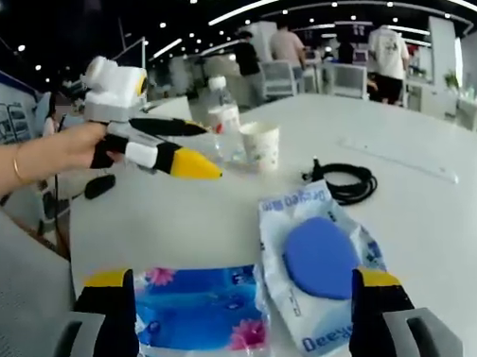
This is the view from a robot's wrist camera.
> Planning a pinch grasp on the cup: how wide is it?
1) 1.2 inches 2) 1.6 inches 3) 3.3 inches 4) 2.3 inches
4)
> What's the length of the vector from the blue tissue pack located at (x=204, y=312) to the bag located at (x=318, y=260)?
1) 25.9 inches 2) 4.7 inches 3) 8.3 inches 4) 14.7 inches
2)
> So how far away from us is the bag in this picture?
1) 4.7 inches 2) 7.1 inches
2)
